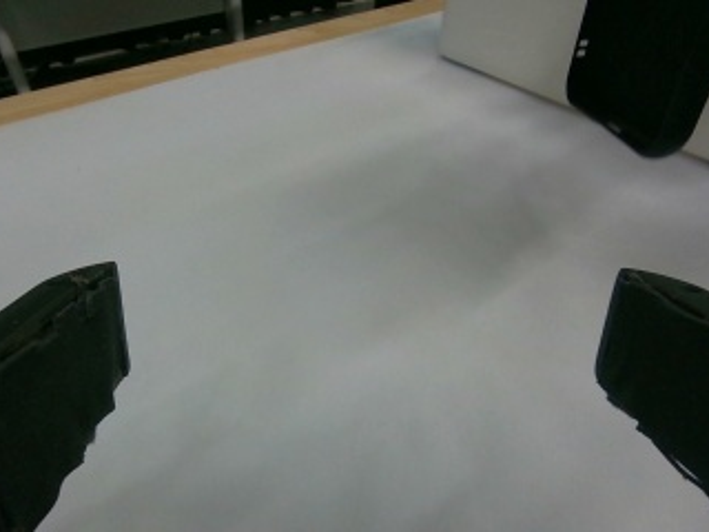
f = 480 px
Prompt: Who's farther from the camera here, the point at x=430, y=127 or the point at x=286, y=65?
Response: point at x=286, y=65

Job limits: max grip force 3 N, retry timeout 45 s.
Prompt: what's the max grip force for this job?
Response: 3 N

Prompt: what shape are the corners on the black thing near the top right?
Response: Its visible lower corners are rounded.

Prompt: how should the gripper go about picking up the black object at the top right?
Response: Move over to it with the jaws open, then close gently around its sides so it isn't scratched or knocked over.

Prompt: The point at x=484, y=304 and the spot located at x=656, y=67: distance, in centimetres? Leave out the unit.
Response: 11.2

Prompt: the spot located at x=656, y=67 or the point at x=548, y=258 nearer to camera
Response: spot located at x=656, y=67

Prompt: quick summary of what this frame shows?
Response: A mostly empty white surface between two dark gripper fingers, with a black object against a pale panel or box at the top right and a wooden edge along the top left.

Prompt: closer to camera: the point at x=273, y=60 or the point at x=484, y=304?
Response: point at x=484, y=304

